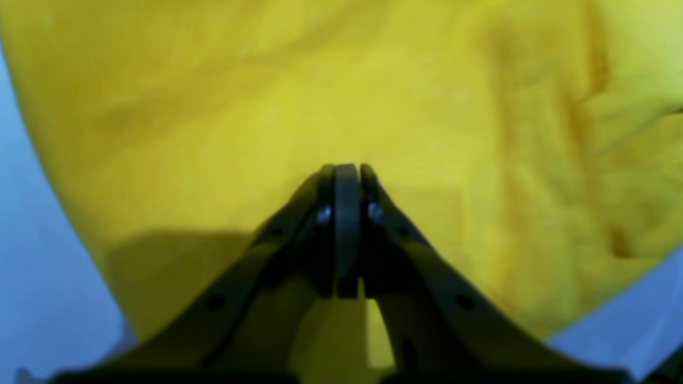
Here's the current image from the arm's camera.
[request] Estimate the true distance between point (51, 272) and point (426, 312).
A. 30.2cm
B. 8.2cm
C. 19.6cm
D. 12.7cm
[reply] D. 12.7cm
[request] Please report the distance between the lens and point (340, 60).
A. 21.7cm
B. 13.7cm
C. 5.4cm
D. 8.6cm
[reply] B. 13.7cm
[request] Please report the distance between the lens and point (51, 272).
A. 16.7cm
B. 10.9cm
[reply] B. 10.9cm
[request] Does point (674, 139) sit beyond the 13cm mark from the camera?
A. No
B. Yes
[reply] B. Yes
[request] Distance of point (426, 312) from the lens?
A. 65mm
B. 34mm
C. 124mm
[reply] A. 65mm
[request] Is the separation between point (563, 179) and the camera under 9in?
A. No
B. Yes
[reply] B. Yes
